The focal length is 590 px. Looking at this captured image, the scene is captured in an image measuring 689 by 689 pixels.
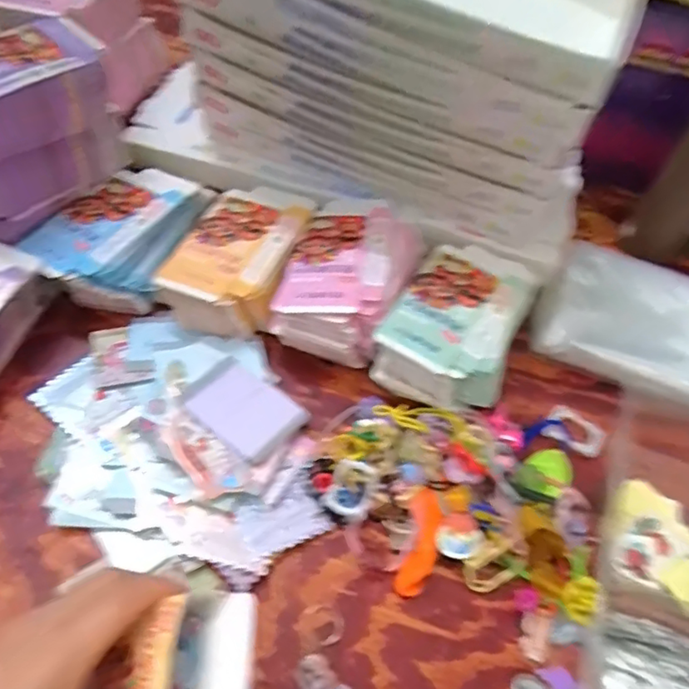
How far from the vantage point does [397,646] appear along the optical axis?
0.40 metres

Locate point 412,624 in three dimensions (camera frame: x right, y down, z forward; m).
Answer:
(0.047, 0.193, 0.405)

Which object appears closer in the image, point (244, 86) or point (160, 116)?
point (244, 86)

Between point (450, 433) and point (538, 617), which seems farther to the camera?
point (450, 433)

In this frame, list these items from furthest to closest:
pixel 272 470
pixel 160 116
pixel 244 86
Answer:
pixel 160 116
pixel 244 86
pixel 272 470

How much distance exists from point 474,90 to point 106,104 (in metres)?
0.32

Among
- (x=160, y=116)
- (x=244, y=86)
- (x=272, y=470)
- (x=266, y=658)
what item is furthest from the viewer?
(x=160, y=116)

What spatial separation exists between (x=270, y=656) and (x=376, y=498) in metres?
0.13

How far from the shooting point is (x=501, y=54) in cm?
40.3

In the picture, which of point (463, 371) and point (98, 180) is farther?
point (98, 180)

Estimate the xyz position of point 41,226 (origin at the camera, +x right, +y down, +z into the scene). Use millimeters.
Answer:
(-270, -105, 524)

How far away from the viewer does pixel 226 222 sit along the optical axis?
530 mm

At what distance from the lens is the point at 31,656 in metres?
0.28

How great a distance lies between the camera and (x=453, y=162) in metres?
0.50

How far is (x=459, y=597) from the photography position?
16.50 inches

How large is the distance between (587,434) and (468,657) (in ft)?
0.68

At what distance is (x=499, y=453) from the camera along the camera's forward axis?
1.471ft

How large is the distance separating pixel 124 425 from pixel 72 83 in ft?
0.91

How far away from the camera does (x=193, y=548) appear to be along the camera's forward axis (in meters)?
0.41

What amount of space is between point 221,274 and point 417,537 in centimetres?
26.2

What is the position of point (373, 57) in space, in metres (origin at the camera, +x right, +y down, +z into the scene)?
(0.022, -0.220, 0.451)

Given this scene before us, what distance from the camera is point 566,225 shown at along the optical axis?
23.10 inches

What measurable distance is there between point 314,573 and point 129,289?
0.28 meters
